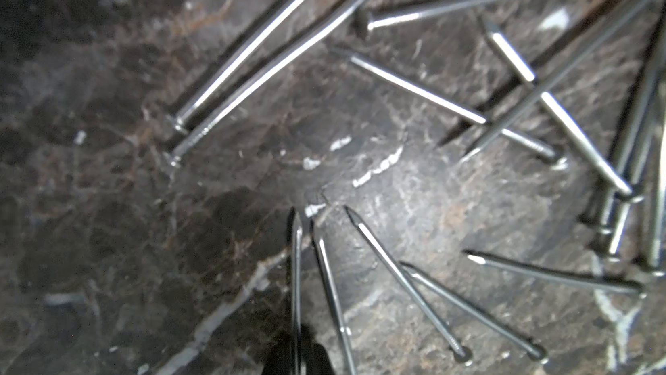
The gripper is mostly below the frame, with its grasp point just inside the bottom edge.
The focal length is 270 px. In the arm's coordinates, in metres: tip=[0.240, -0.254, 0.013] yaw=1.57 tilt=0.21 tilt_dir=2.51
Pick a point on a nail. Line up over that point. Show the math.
Nail: pixel (462, 354)
Going straight down, the gripper lands at: (296, 356)
Gap right in the picture ≈ 0.063 m
Gap up in the picture ≈ -0.005 m
Picture right, in the arm's axes = (cos(yaw), sin(yaw)) = (cos(1.57), sin(1.57)) = (0.001, 1.000)
Picture up, in the arm's axes = (-sin(yaw), cos(yaw)) = (-1.000, 0.001)
Move = gap right × picture right + gap up × picture up = 0.063 × (0.001, 1.000) + (-0.005) × (-1.000, 0.001) = (0.005, 0.063) m
Target = tip + move = (0.240, -0.254) + (0.005, 0.063) = (0.245, -0.191) m
Length of the move = √(0.005² + 0.063²) = 0.063 m
Lined up to begin with (within 0.02 m)? 0.063 ≥ 0.02, so no
